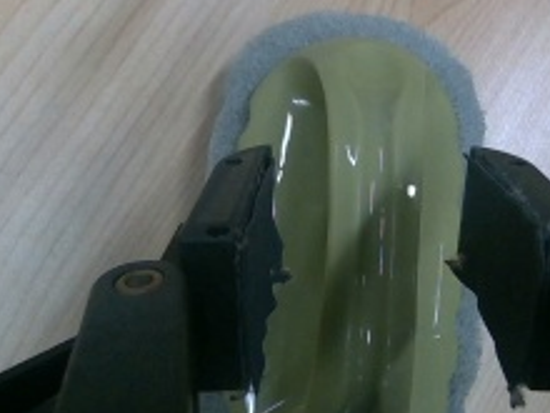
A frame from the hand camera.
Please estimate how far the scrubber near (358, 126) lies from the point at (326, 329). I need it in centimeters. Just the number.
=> 4.8
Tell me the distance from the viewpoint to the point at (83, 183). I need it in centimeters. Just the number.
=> 16.9
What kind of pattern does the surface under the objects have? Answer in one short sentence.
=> It has a streaky wood-grain pattern.
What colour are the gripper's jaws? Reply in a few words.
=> Black or very dark
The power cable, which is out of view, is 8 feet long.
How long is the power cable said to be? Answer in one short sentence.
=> The power cable is 8 feet long.
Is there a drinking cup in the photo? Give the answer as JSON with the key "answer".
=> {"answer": "no"}
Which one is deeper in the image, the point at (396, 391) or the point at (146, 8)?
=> point at (146, 8)
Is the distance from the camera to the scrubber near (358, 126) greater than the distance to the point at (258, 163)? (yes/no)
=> Yes
